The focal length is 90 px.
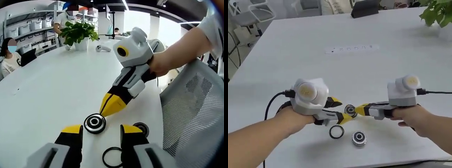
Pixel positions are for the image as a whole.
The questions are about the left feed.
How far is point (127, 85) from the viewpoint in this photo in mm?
157

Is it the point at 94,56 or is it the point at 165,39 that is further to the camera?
the point at 165,39

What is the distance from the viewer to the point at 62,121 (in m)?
0.17

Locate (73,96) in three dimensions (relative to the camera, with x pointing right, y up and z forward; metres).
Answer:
(-0.119, -0.038, 0.241)

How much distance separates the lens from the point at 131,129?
0.299 ft

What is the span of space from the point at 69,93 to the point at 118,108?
181 mm

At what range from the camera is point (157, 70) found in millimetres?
187

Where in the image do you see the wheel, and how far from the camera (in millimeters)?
(94, 124), 156 millimeters

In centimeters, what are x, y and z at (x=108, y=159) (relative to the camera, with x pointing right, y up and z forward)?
(-0.3, -13.9, 11.2)

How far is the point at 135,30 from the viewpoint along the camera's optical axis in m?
0.15

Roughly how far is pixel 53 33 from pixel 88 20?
1791 millimetres

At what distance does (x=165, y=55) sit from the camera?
180mm

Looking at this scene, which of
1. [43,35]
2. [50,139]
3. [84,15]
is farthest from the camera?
[84,15]

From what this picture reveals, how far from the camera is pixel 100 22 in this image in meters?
4.15

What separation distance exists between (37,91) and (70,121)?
0.21m

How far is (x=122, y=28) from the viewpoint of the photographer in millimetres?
4400

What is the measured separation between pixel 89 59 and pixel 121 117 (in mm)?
433

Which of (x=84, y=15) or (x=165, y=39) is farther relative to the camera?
(x=165, y=39)
